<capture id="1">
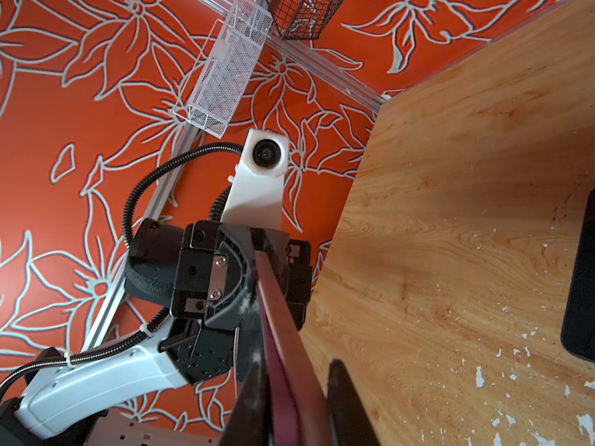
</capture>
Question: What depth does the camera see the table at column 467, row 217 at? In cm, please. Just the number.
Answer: 44

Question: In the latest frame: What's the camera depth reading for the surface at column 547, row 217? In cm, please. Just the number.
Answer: 34

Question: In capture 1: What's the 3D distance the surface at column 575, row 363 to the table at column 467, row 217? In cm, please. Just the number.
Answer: 20

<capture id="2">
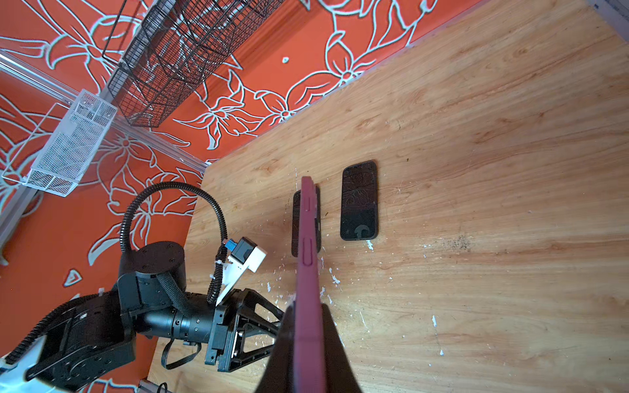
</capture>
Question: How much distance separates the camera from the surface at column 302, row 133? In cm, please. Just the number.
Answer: 65

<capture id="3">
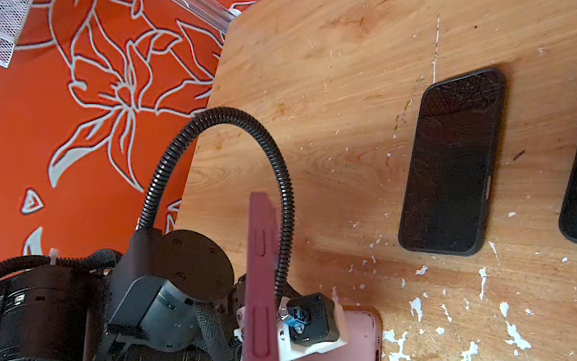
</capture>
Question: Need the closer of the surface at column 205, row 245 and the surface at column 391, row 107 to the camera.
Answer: surface at column 205, row 245

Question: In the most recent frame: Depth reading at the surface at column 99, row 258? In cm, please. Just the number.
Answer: 30

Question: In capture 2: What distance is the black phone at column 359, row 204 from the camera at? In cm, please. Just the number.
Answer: 43

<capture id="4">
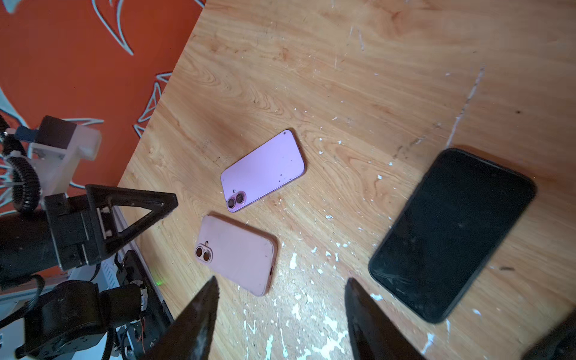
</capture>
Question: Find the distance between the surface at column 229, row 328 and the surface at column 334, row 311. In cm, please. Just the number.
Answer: 17

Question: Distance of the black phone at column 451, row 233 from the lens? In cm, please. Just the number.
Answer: 19

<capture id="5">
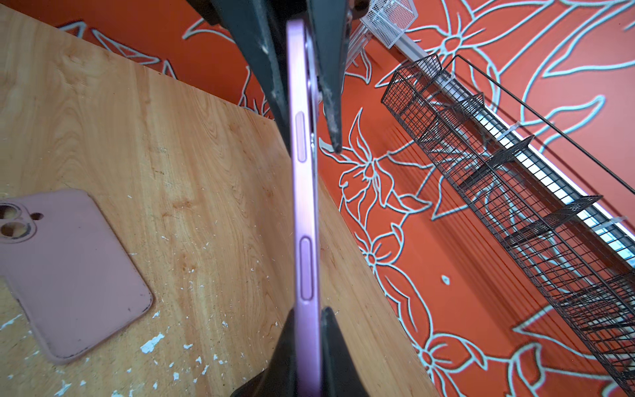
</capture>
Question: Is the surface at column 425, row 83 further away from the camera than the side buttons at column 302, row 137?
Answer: yes

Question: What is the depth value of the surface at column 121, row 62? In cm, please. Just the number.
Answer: 41

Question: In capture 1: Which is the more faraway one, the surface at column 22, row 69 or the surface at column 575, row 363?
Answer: surface at column 22, row 69

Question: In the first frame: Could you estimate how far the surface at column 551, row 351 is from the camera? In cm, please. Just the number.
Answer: 30

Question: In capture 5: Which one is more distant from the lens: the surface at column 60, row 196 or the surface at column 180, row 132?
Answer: surface at column 180, row 132

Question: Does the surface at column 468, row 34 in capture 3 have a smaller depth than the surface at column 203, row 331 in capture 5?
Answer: no

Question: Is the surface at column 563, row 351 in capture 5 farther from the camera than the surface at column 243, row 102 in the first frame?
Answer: no

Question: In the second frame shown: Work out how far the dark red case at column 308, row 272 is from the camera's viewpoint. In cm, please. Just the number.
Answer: 8

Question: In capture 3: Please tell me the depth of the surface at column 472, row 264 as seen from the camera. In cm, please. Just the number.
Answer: 33

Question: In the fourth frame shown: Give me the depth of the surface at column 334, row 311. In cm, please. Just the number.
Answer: 24

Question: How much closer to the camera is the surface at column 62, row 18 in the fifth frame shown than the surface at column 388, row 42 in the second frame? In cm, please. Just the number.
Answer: 15

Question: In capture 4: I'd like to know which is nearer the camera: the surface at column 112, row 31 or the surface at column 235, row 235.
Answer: surface at column 235, row 235

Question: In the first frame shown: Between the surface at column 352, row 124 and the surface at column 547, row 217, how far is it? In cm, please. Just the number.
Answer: 61

